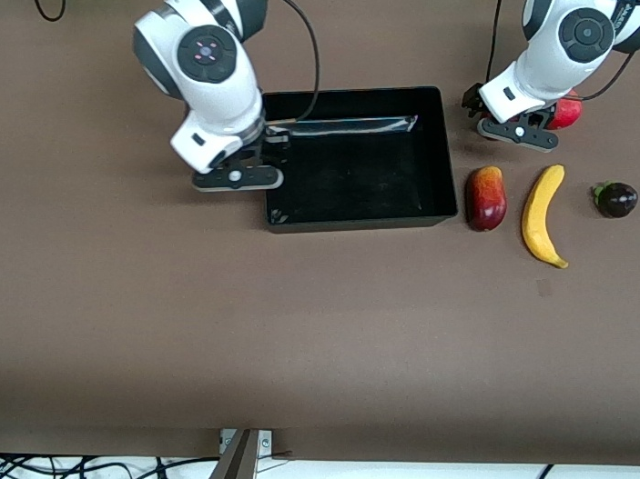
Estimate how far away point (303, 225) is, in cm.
108.0
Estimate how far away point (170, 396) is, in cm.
98.9
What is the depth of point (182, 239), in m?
1.075
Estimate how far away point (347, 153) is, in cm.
112.2
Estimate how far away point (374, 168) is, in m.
1.112
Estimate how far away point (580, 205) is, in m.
1.095
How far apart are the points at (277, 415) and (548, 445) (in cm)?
44.4
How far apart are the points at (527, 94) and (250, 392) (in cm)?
64.2
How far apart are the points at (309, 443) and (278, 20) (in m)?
0.794
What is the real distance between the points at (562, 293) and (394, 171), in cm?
35.8
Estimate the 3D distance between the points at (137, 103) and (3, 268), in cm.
39.0
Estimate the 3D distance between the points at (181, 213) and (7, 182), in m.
0.332
